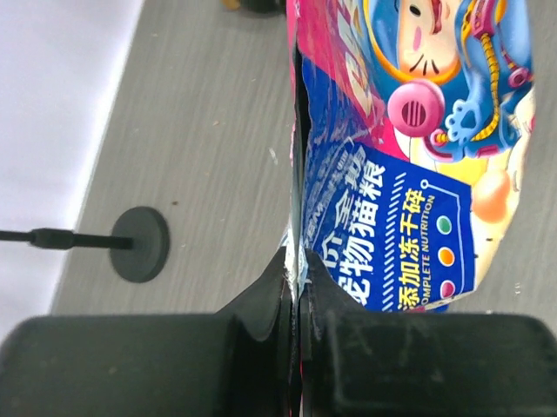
- the spot at pixel (92, 125)/the spot at pixel (205, 223) farther from lens: spot at pixel (92, 125)
- range to the spot at pixel (87, 121) (centimeters): 63.2
- the spot at pixel (211, 310) to the spot at pixel (87, 121) dist (centimeters): 38.3
- closest between the spot at pixel (48, 109) and the spot at pixel (211, 310): spot at pixel (211, 310)
- the spot at pixel (10, 228) depth from viewpoint (centimeters): 58.0
- depth to the spot at pixel (534, 33) (centimeters): 34.7
- 3D dist the spot at pixel (205, 223) to the spot at pixel (534, 33) (centimeters): 42.6
